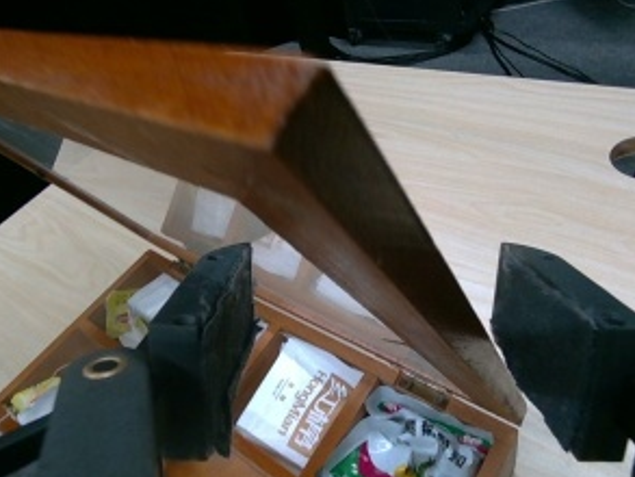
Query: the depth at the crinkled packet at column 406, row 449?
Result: 200 mm
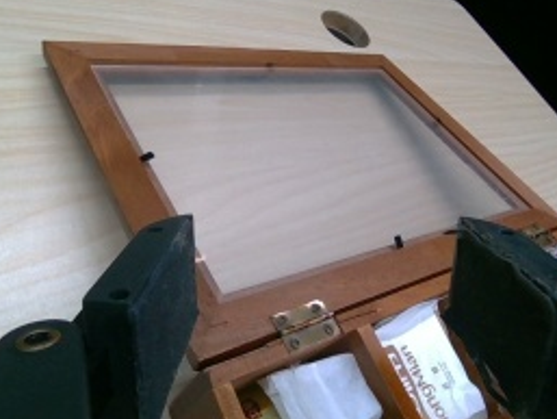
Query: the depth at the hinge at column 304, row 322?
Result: 170 mm
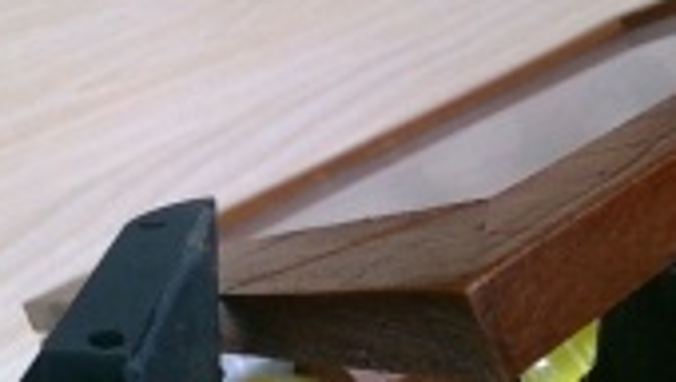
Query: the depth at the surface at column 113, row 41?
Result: 424 mm
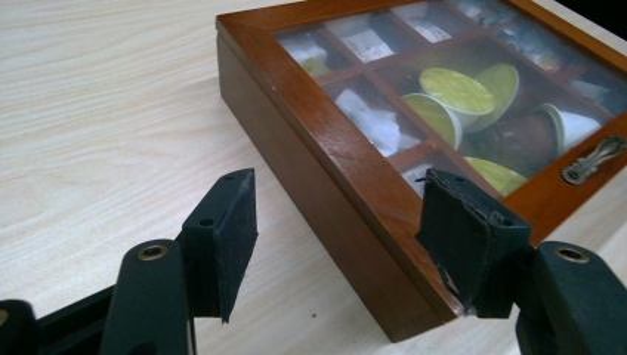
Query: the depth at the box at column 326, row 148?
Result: 143 mm
